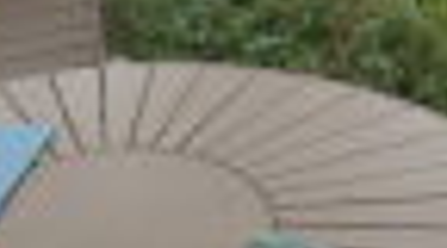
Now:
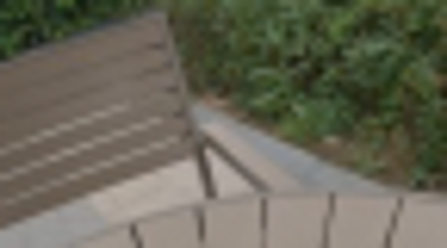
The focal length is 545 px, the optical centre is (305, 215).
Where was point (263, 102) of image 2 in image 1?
hidden
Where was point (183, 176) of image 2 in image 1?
hidden
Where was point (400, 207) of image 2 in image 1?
[251, 76]
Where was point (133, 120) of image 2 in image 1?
[51, 45]
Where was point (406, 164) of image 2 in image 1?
hidden
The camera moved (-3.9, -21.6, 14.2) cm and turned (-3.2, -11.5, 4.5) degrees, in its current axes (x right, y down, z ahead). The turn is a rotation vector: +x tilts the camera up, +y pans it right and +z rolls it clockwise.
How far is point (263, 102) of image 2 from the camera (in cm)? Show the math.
Same point in image 1: hidden, so can't triangulate
Depth by eye ≈ 242.6 cm
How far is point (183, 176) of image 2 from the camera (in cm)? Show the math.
Same point in image 1: hidden, so can't triangulate
Depth by eye ≈ 210.5 cm
